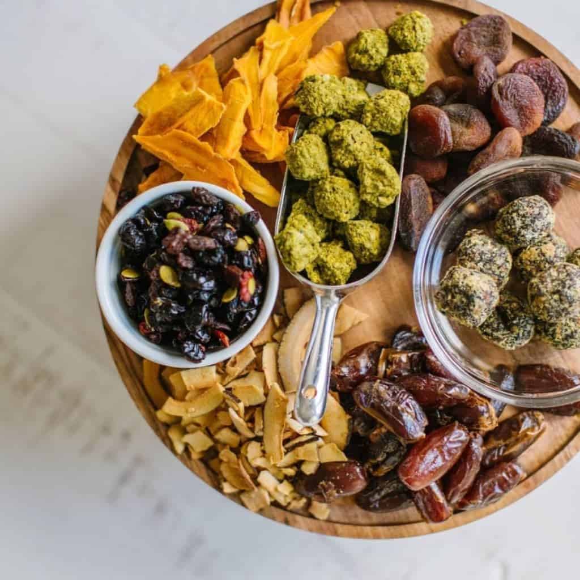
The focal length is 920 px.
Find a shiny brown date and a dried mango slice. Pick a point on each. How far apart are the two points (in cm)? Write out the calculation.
Shiny brown date: at (392, 408), depth ≈ 47.5 cm
Dried mango slice: at (192, 159), depth ≈ 48.5 cm
Difference in the image plane ≈ 16.7 cm
Depth difference = 48.5 − 47.5 = 1.0 cm
Straight-line distance = √(difference in the image plane² + depth difference²) = √(16.7² + 1.0²) = 16.7 cm
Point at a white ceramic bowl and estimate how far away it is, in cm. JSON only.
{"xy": [116, 299], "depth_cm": 46.5}
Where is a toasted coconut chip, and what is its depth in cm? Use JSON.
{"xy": [274, 423], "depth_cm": 48.6}
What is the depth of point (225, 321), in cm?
45.7
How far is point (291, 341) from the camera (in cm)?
49.5
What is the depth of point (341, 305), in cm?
49.5
